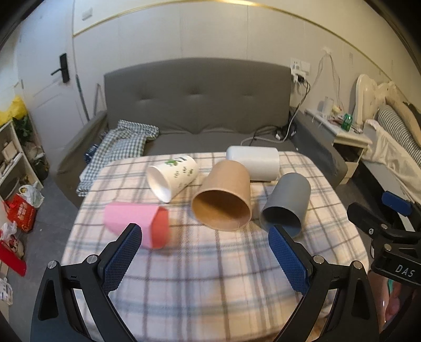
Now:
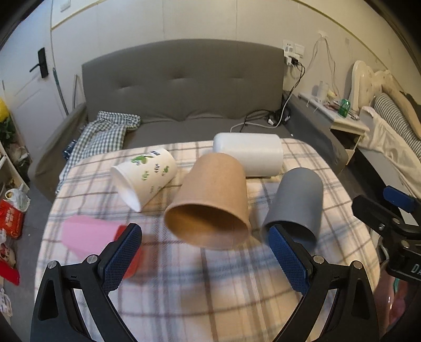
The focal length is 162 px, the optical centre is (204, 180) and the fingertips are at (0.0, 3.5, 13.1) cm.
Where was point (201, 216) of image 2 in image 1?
[218, 204]
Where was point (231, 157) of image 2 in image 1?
[240, 164]
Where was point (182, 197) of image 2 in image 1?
[205, 187]
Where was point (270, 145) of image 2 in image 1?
[270, 156]
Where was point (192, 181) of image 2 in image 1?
[211, 178]
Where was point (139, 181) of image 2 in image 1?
[172, 177]
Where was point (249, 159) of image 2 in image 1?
[253, 166]
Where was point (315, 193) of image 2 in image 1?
[303, 191]
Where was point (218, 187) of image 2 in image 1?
[231, 182]
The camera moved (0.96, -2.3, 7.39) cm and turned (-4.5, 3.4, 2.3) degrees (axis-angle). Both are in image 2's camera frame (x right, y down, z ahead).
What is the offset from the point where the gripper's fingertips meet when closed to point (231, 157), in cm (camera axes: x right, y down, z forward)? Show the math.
Same point in image 1: (240, 164)
Lens distortion: small
Corrected for the turn = (240, 164) rotated by (4.5, -3.4, -2.3) degrees = (229, 150)
Disparity in y = 150 − 157 = -7 px, too small to triangulate
Depth ≈ 19.1 cm
Right of the camera = (x − centre x) × depth / focal length = (231 − 204) × 19.1 / 162 = 3.2 cm
Down from the camera = (y − centre y) × depth / focal length = (157 − 180) × 19.1 / 162 = -2.7 cm
From the fingertips = (right, down, depth) − fingertips = (3.2, -2.7, 19.1) − (0.0, 3.5, 13.1) = (3.2, -6.2, 6.0) cm
Is that point where the fingertips would close? no
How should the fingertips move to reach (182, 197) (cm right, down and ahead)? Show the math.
Same point in image 1: (205, 187)
Lens distortion: small
Corrected for the turn = (205, 187) rotated by (4.5, -3.4, -2.3) degrees = (195, 174)
Disparity in y = 174 − 197 = -23 px
Pixels from centre = 174 − 180 = -6 px
Depth = (focal length × move down − pixels from centre × move ahead) / disparity = (162 × (-2.3) − (-6) × 7.39) / (-23) = (-372.6 − (-44.34)) / (-23) = -328.26 / (-23) = 14.3 cm
Right of the camera = (x − centre x) × depth / focal length = (182 − 204) × 14.3 / 162 = -1.9 cm
Down from the camera = (y − centre y) × depth / focal length = (197 − 180) × 14.3 / 162 = 1.5 cm
From the fingertips = (right, down, depth) − fingertips = (-1.9, 1.5, 14.3) − (0.0, 3.5, 13.1) = (-1.9, -2.0, 1.2) cm
Is that point where the fingertips would close? no
